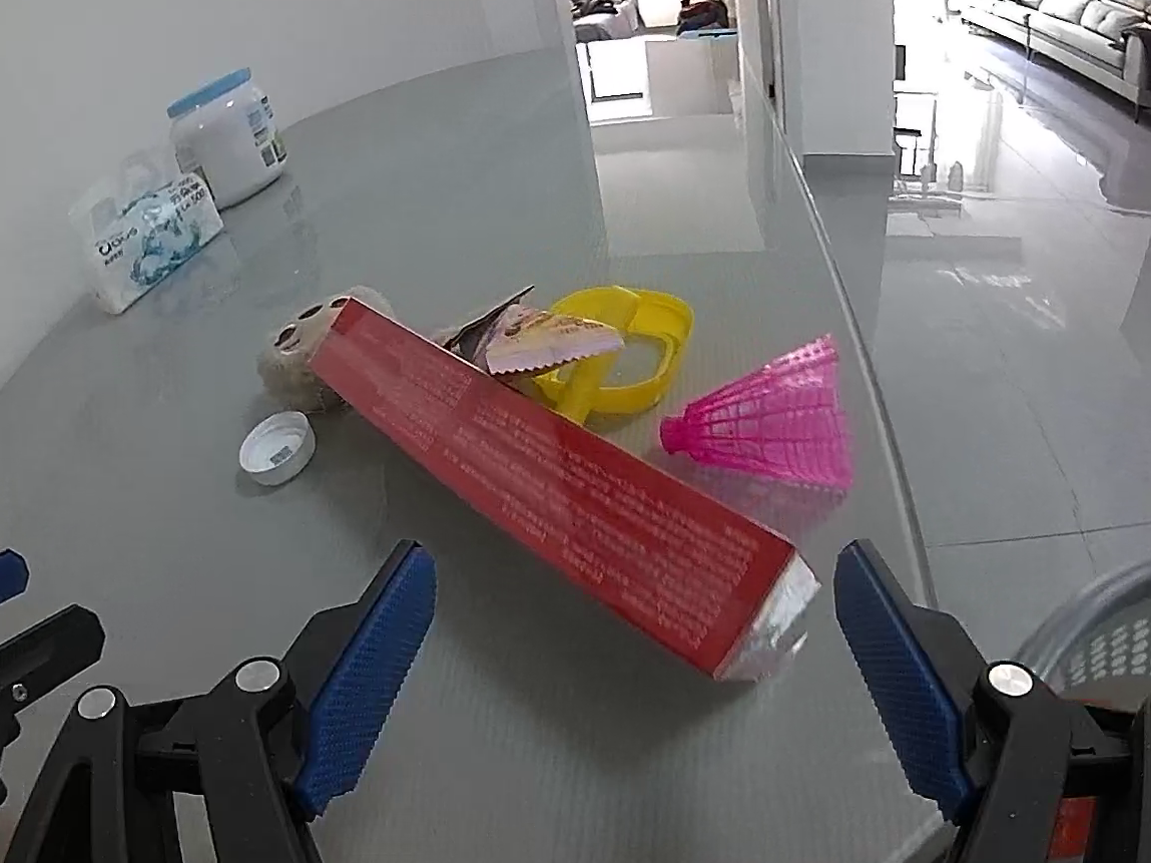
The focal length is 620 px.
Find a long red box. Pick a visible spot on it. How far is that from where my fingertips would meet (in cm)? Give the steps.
Where the fingertips would meet: pixel (639, 574), depth ≈ 12.9 cm
Long red box: pixel (562, 483), depth ≈ 15.6 cm
Ahead = object depth − fingertip depth = 15.6 − 12.9 = 2.7 cm
Right of the fingertips ≈ -1.9 cm
Down from the fingertips ≈ -1.6 cm
Straight-line distance = √(ahead² + right² + down²) = √(2.7² + (-1.9)² + (-1.6)²) = 3.7 cm
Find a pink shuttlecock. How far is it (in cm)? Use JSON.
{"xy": [777, 418], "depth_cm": 20.0}
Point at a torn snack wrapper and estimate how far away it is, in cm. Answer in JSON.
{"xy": [547, 338], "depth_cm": 18.7}
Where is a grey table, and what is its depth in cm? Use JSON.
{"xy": [532, 774], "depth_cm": 15.4}
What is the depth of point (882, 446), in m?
0.230
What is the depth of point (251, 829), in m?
0.045
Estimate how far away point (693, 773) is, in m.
0.150
